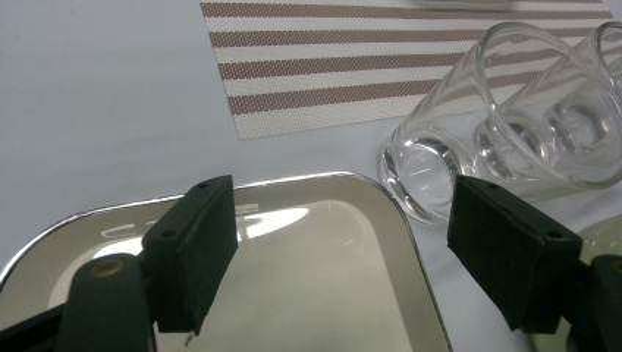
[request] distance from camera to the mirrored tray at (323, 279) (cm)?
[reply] Roughly 15.1cm
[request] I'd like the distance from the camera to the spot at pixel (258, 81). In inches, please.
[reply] Roughly 7.2in
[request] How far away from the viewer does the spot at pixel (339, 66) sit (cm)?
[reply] Roughly 20.6cm
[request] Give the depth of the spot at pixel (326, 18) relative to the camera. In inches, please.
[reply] Roughly 8.6in
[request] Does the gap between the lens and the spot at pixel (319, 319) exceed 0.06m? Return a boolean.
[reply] True
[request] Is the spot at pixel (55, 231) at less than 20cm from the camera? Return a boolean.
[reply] True
